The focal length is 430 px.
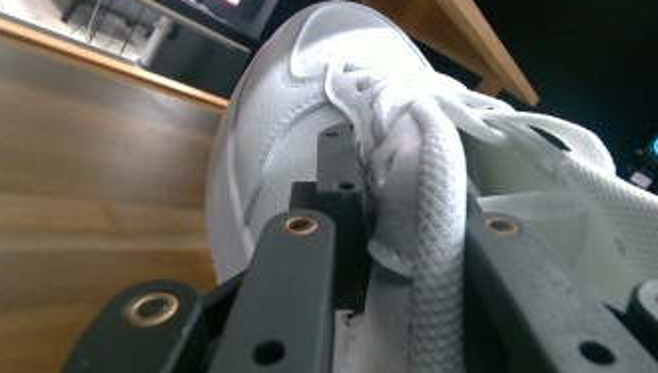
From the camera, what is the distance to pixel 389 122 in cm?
10.5

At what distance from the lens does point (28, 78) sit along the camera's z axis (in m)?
0.32

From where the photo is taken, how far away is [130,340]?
5.6cm

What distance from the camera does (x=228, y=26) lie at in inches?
53.91

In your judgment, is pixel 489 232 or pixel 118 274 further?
pixel 118 274

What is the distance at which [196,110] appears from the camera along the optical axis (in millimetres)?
415

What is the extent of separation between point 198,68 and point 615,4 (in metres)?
1.56

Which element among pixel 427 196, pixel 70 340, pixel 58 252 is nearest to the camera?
pixel 427 196

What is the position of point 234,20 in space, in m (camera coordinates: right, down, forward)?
(-0.359, -0.631, 1.634)

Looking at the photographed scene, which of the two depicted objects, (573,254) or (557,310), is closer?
(557,310)

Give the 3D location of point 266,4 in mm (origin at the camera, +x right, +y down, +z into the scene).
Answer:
(-243, -705, 1659)

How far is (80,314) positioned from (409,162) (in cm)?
38.4

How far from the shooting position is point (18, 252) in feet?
1.29

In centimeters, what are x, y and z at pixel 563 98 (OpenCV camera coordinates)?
(67.2, -25.2, 119.9)

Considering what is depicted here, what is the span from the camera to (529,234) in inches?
2.89

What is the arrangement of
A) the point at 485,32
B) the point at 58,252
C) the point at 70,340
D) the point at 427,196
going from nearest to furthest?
1. the point at 427,196
2. the point at 485,32
3. the point at 70,340
4. the point at 58,252

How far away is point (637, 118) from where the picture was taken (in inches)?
43.39

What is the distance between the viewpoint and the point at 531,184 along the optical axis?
0.374 feet

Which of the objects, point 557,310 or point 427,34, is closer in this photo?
point 557,310

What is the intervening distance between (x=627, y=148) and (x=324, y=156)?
129.0 centimetres

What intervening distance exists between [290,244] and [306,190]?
27 mm

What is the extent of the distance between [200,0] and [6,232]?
1337mm

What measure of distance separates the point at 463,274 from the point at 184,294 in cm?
4.6
